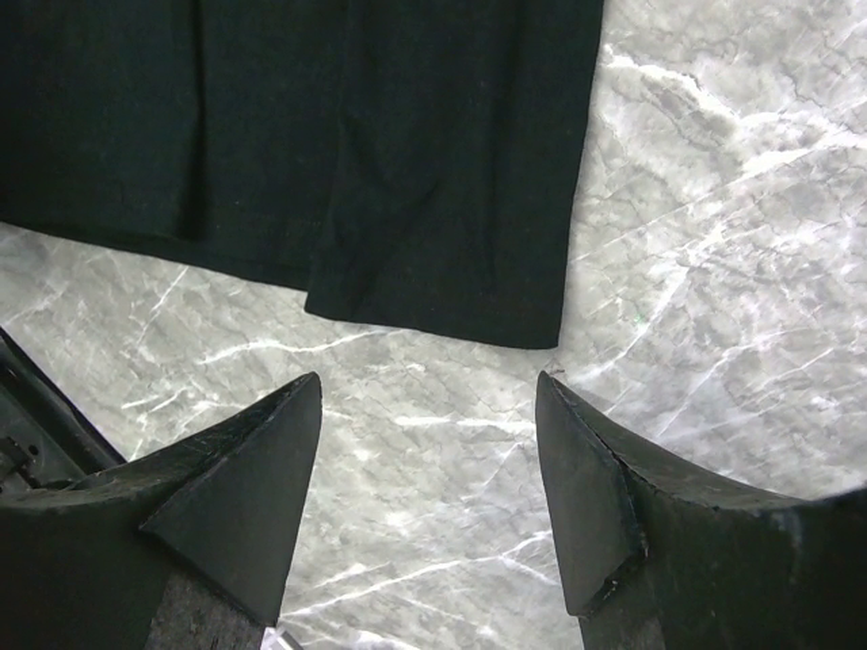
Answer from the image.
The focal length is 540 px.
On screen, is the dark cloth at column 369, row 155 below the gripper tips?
No.

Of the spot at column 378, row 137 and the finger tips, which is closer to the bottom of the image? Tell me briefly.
The finger tips are closer to the bottom edge than the spot at column 378, row 137.

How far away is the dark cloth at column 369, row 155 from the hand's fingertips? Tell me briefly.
10.9cm.

